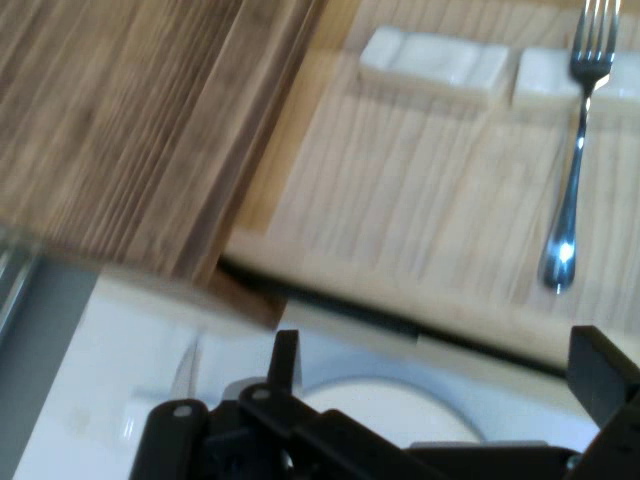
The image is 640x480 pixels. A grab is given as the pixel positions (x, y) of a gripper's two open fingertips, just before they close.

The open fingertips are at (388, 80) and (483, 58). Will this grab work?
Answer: No

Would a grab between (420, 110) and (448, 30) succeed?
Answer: Yes

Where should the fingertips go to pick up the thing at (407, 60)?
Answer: [[417, 104], [446, 34]]

